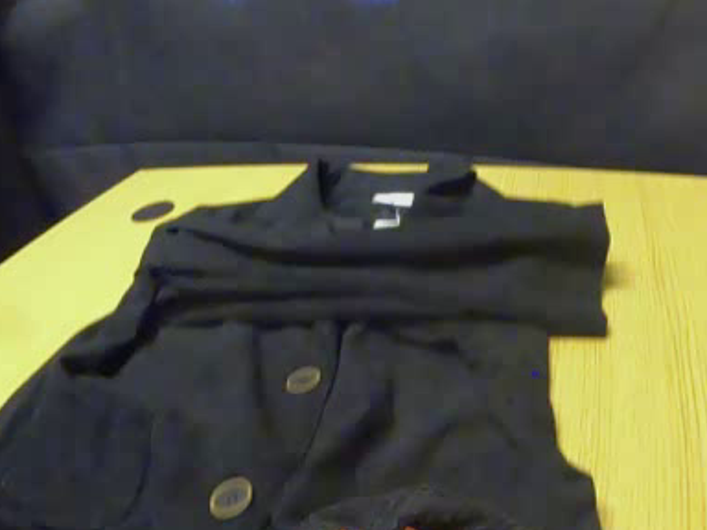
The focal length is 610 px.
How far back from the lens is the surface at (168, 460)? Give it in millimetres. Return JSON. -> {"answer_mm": 281}
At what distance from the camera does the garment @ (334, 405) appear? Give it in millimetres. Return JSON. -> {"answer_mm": 300}
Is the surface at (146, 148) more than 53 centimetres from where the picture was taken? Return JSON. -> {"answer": true}
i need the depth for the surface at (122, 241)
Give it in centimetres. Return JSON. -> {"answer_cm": 61.0}
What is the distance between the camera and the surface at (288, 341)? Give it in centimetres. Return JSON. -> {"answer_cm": 36.9}
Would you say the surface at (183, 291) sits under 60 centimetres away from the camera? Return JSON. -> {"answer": true}
